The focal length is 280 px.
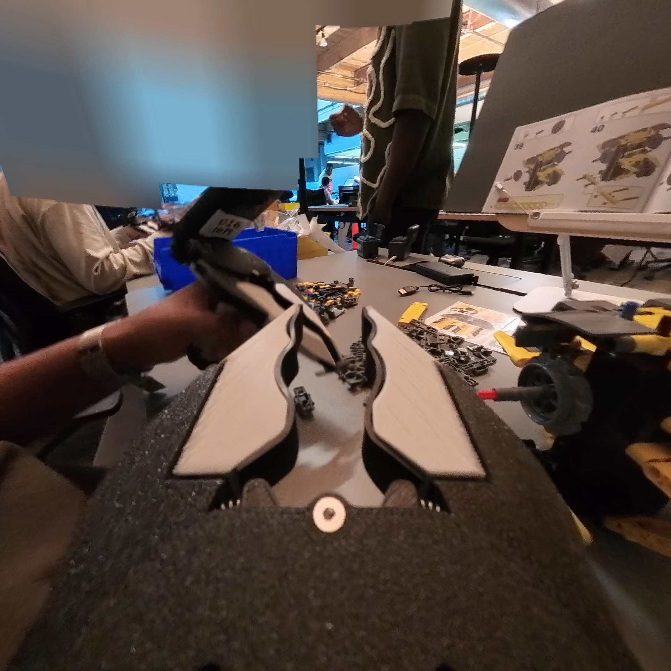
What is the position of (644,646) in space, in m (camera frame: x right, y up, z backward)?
(0.134, -0.135, -0.122)

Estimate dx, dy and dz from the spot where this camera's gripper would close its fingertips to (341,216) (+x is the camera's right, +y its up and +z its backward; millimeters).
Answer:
(59, 1203, -2735)

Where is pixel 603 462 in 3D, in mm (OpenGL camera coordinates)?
(139, -66, -146)

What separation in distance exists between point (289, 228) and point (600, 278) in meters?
3.464

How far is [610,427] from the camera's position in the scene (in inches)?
5.43

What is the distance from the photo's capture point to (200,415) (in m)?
0.076

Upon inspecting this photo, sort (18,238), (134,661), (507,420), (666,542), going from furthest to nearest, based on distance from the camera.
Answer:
(18,238) > (507,420) > (666,542) > (134,661)

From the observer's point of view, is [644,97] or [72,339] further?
[644,97]

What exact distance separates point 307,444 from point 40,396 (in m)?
0.237

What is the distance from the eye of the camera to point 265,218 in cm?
94.8

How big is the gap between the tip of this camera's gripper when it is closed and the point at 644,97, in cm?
45.4

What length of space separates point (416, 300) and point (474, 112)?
131.70 inches

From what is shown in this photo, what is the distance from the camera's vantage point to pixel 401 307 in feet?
1.587

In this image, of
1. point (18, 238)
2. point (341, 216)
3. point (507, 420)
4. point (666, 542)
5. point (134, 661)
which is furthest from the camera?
point (341, 216)

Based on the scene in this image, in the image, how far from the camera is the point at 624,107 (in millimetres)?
325

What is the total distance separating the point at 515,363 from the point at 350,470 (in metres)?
0.139

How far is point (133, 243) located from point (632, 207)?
1.101 m

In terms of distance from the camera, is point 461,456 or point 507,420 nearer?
point 461,456

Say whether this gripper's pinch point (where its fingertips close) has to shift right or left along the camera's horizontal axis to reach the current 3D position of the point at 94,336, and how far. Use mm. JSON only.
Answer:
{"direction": "left", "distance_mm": 215}

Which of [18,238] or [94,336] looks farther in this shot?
[18,238]

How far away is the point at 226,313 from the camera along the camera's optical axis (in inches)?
9.47

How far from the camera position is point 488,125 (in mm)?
466

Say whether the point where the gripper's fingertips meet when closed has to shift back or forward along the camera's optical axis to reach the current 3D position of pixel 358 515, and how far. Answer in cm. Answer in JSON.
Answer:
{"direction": "back", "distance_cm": 10.1}

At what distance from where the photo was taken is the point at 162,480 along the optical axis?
2.41 inches

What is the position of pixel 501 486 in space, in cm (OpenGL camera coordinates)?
(3.6, -3.3, -6.0)

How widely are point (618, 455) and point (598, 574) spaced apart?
6.3 centimetres

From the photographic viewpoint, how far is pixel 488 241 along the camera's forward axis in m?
1.877
